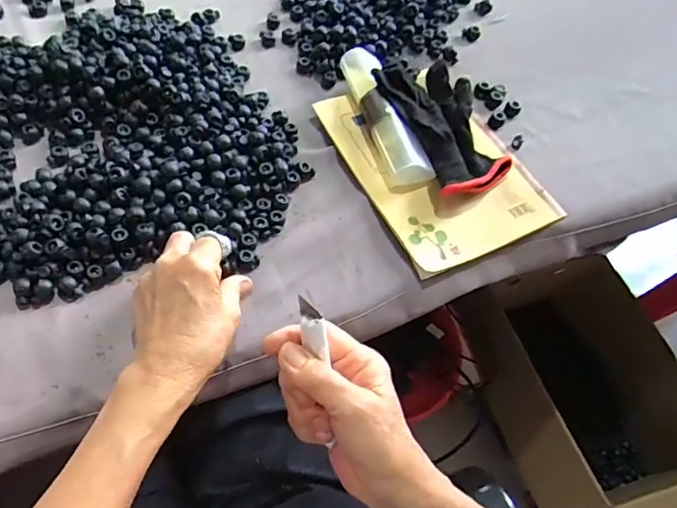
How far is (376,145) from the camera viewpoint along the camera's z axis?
1.609 feet

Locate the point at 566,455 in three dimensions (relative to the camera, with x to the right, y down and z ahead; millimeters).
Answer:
(318, 289, 771)

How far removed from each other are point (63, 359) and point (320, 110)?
1.078 feet

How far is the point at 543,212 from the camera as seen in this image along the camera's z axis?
1.576ft

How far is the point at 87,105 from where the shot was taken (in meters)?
0.446

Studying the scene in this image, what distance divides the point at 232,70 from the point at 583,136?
1.194 feet

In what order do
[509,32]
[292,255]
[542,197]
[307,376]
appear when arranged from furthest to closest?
[509,32] > [542,197] > [292,255] > [307,376]

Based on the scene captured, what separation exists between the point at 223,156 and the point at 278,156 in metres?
0.050

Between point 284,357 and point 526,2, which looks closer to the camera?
point 284,357

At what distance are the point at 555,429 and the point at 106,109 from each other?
729mm

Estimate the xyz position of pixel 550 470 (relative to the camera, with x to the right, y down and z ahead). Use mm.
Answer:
(305, 321, 793)

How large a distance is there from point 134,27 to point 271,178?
225mm

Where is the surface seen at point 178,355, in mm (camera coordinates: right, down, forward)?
(-99, 63, 301)

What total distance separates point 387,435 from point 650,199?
381 millimetres

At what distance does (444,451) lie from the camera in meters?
0.808

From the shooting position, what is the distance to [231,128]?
18.02 inches

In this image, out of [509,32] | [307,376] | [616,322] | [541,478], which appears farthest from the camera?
[616,322]

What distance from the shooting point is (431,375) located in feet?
2.668

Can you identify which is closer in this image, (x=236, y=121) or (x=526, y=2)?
(x=236, y=121)

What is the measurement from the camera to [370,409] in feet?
0.942

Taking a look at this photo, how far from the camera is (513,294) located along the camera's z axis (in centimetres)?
102.5

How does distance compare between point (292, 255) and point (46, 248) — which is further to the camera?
point (292, 255)

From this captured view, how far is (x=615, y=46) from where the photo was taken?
2.067ft
